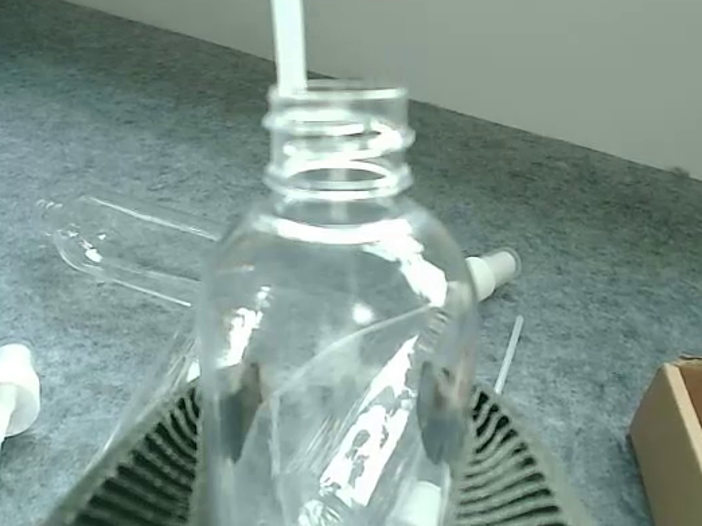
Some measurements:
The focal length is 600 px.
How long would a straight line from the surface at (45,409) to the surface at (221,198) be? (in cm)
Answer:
16.2 centimetres
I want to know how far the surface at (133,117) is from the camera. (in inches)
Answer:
17.0 inches
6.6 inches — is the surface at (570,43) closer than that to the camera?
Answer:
nope
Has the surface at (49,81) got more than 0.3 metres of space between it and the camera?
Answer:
yep
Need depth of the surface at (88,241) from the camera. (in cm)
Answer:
32.1 centimetres
